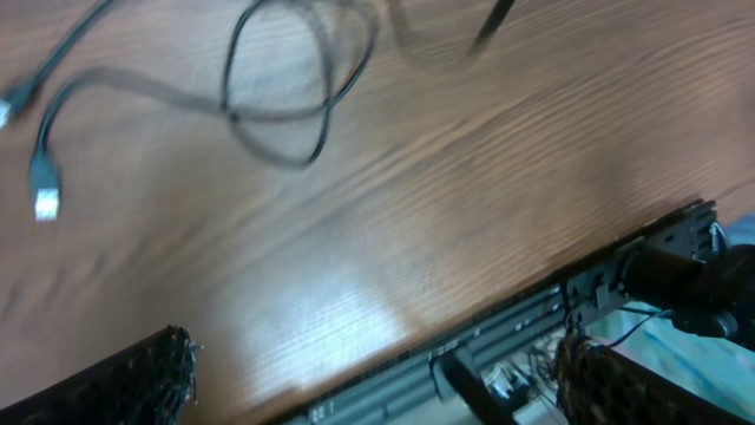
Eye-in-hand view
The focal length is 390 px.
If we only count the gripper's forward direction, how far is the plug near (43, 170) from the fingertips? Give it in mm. 189 millimeters from the fingertips.
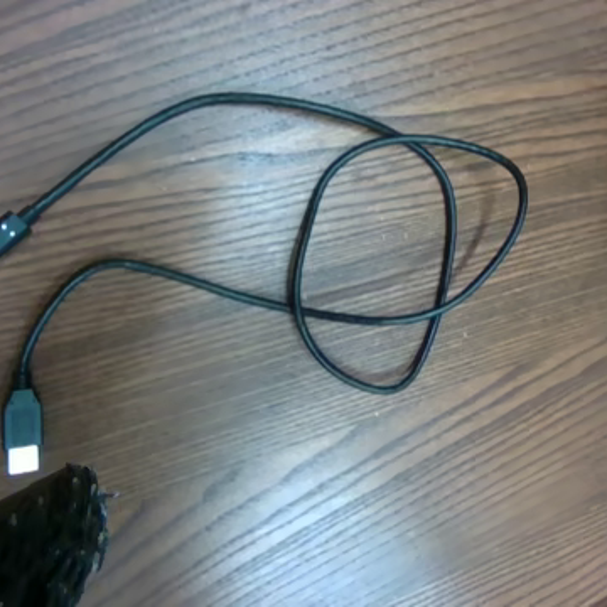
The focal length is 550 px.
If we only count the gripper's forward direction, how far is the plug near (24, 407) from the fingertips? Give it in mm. 132 millimeters from the fingertips.
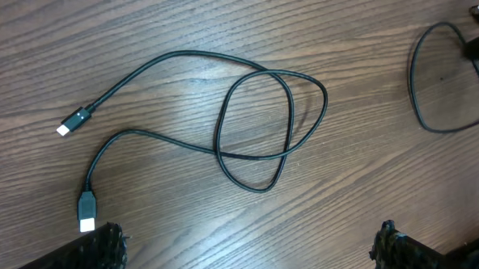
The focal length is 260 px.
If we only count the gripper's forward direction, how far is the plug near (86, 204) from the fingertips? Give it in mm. 129 millimeters from the fingertips.
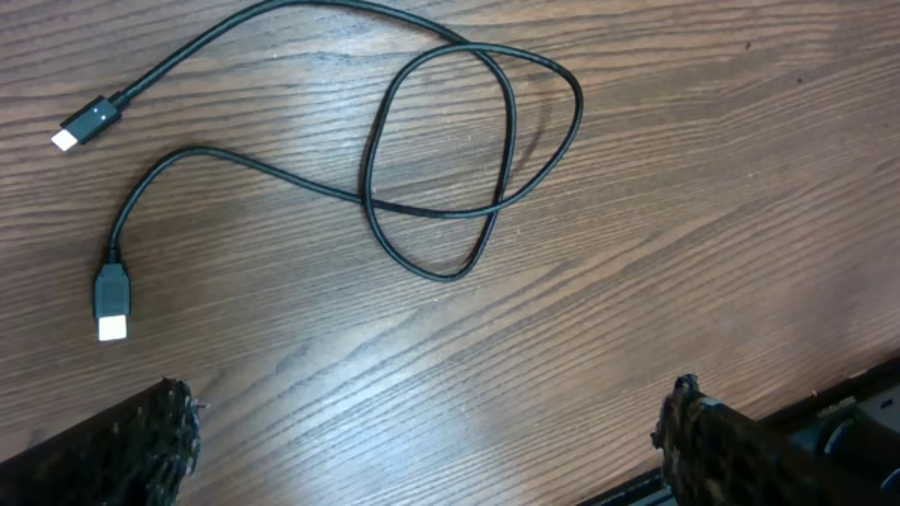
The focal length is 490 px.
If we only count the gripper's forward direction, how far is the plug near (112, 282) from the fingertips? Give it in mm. 135 millimeters from the fingertips.
